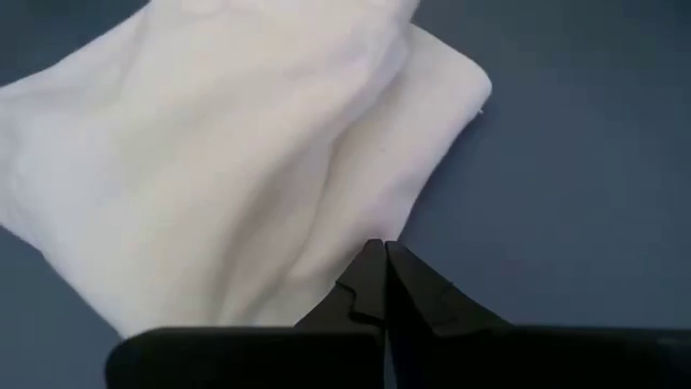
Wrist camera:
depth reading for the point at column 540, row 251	0.125 m
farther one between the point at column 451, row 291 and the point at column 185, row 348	The point at column 451, row 291
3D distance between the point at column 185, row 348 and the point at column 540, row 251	0.125 m
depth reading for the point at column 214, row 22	0.137 m
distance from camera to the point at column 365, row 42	0.125 m
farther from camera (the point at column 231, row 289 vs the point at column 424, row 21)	The point at column 424, row 21
